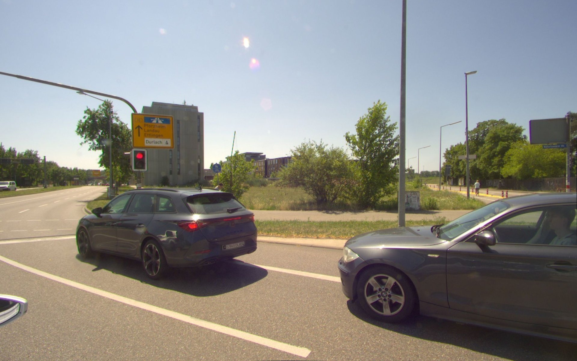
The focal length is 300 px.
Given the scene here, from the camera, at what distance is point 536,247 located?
3634mm

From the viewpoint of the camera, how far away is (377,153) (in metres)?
17.4

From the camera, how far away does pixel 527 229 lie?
12.6 feet

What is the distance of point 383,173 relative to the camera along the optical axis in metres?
17.2

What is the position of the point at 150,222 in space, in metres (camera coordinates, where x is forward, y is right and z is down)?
(4.88, -2.29, 0.58)

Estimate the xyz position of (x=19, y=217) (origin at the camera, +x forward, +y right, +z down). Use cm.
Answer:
(1462, -1334, 148)

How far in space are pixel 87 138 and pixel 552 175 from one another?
66.3 meters

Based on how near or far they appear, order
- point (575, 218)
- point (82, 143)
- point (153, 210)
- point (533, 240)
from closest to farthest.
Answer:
point (575, 218), point (533, 240), point (153, 210), point (82, 143)

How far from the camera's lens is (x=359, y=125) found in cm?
1722

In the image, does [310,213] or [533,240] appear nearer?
[533,240]

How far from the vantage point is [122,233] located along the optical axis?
5302 millimetres

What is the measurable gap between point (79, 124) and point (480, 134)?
252ft

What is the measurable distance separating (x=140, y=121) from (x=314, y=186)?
9.45 meters

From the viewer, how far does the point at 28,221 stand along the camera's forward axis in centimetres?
1307

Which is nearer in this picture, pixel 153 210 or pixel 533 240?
pixel 533 240

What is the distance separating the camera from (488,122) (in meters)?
70.4

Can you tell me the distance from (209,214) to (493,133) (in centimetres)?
6734

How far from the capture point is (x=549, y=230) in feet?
11.8

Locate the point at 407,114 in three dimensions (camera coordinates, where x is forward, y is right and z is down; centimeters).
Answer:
(899, 360, -209)

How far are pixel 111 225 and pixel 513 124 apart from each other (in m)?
71.2

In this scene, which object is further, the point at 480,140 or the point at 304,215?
the point at 480,140

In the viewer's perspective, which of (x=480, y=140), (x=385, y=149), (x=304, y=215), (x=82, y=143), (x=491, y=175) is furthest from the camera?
(x=480, y=140)

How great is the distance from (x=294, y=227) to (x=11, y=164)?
9768 cm
